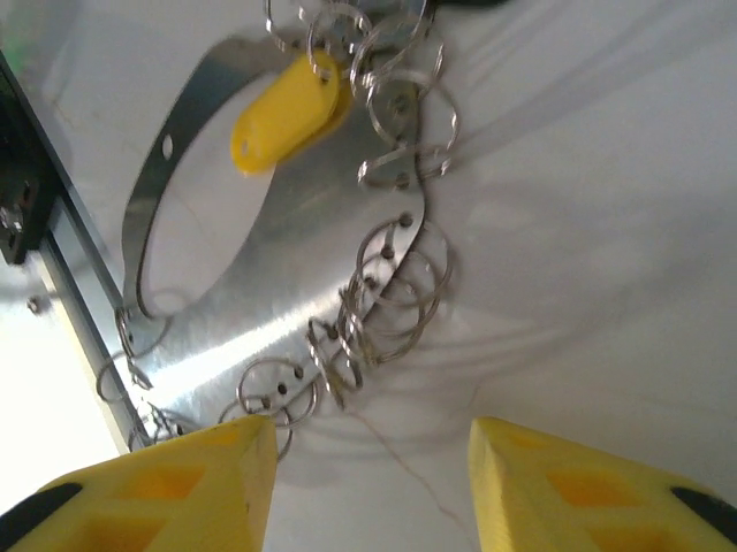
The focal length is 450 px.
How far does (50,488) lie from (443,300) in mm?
83

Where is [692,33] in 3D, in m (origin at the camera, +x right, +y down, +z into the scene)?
(0.058, -0.043, 0.080)

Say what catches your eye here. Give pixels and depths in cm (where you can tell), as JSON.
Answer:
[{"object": "yellow key", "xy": [288, 108], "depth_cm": 13.0}, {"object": "keyring", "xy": [248, 321]}]

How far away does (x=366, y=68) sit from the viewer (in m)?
0.119

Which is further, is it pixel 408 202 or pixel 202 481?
pixel 408 202

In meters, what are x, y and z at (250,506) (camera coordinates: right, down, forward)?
(-0.020, 0.039, 0.077)

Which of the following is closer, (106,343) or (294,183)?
(294,183)

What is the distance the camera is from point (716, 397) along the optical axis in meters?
0.080

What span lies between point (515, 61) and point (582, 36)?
0.014 m

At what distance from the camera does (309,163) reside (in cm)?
13.2

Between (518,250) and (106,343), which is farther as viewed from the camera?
(106,343)

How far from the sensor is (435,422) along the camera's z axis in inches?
4.45

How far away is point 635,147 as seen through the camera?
3.39 inches

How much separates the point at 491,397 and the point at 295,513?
0.080 meters

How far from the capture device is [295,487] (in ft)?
0.470

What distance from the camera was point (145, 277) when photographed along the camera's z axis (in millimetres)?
191

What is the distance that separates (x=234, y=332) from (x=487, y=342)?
0.298 feet

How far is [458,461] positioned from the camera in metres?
0.110
